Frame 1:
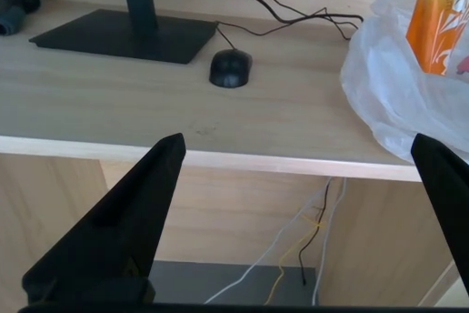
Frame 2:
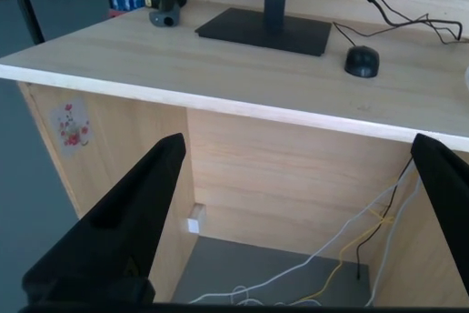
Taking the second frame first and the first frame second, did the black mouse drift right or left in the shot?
left
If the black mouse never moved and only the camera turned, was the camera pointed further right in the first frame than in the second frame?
yes
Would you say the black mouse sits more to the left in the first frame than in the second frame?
yes
